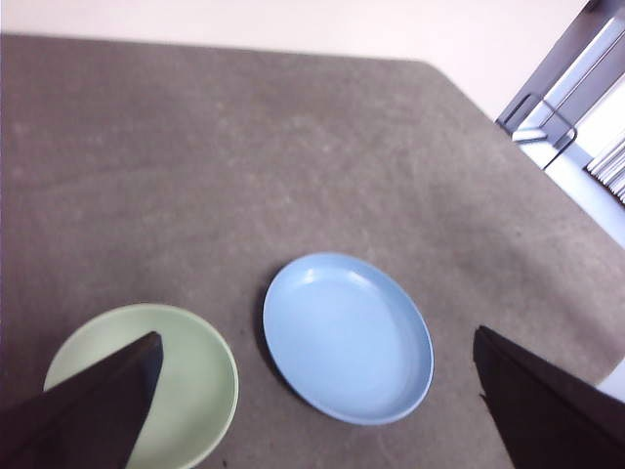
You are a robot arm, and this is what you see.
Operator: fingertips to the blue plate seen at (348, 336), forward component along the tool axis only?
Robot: The blue plate seen at (348, 336) is 31.2 cm ahead.
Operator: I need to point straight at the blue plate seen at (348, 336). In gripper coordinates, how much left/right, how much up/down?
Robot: To line the gripper up with the blue plate seen at (348, 336) in its own frame, it should move 3.0 cm right and 20.4 cm down.
